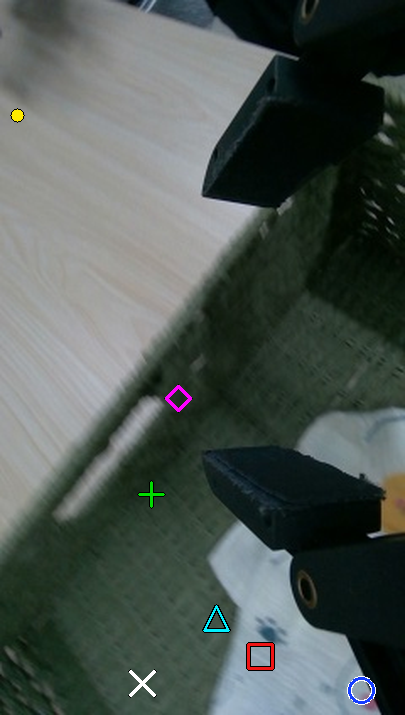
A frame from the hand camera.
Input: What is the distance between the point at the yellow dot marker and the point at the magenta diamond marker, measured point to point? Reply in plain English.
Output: The distance separating the point at the yellow dot marker and the point at the magenta diamond marker is roughly 0.376 metres.
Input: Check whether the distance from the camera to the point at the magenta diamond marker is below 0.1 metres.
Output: No
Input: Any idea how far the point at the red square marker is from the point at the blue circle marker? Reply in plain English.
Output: The distance separating the point at the red square marker and the point at the blue circle marker is roughly 0.052 metres.
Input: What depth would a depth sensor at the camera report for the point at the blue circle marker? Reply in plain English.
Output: From where the picture was taken, the point at the blue circle marker is about 0.187 metres away.
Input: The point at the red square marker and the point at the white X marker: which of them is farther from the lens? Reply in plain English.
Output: Of the point at the red square marker and the point at the white X marker, the more remote from the camera is the point at the white X marker.
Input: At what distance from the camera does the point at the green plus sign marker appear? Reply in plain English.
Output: By my estimate, the point at the green plus sign marker is 0.262 metres from the camera.
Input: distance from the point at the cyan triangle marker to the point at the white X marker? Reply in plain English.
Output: Measured in 3D, the distance from the point at the cyan triangle marker to the point at the white X marker is 0.070 metres.
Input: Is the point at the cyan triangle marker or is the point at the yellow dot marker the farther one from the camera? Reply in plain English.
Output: Of the point at the cyan triangle marker and the point at the yellow dot marker, the one with the larger depth is the point at the yellow dot marker.
